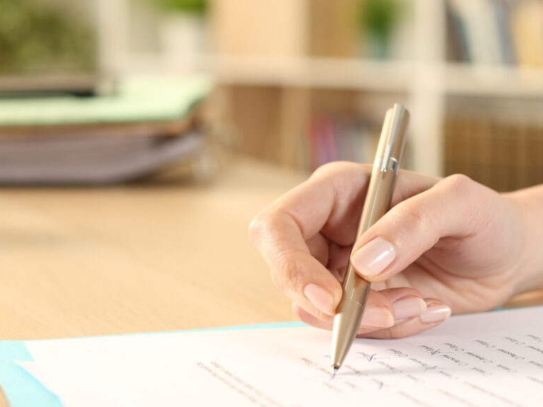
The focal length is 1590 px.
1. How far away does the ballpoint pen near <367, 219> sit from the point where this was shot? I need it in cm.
70.8 cm
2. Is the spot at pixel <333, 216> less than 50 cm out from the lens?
no
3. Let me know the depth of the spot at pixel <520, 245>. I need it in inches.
29.9 in
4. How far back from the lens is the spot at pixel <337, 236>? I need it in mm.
767 mm
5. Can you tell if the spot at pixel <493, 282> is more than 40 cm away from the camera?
yes
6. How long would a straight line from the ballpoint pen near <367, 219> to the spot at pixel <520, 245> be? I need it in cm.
9.0 cm
